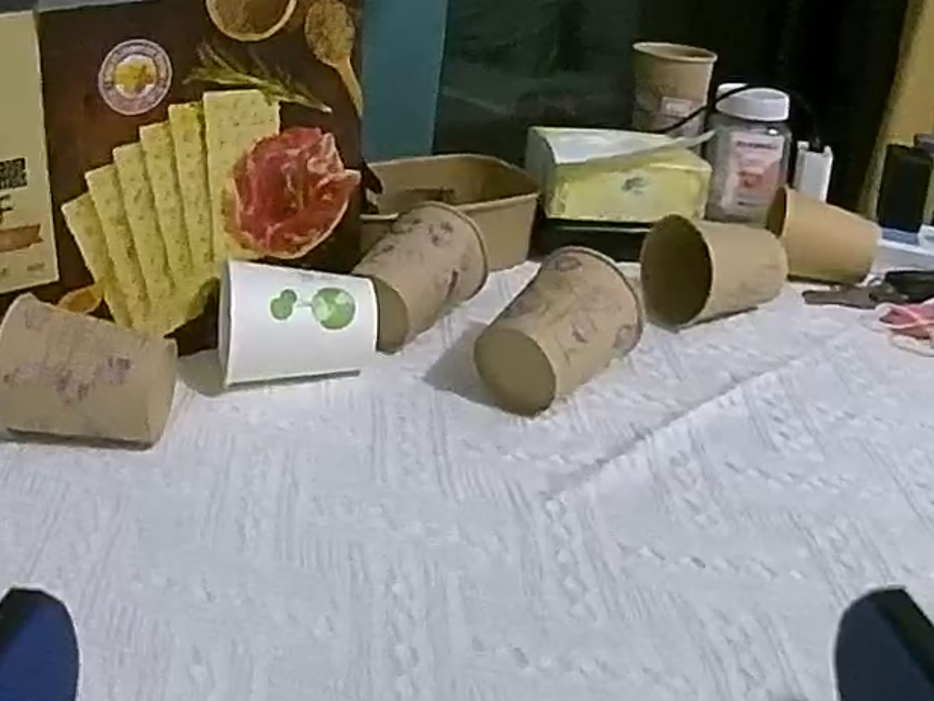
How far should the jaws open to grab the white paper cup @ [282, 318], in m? about 0.059 metres
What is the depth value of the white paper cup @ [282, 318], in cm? about 49.8 centimetres
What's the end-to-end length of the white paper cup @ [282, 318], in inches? about 3.4 inches
